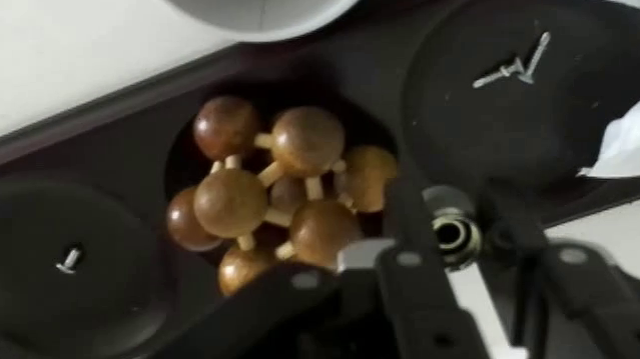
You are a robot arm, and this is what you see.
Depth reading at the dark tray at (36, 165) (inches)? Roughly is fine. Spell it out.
Eleven inches.
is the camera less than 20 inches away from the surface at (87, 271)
Yes.
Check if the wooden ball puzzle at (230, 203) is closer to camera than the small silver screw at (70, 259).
Yes.
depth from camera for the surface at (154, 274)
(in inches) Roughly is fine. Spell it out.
Twelve inches.
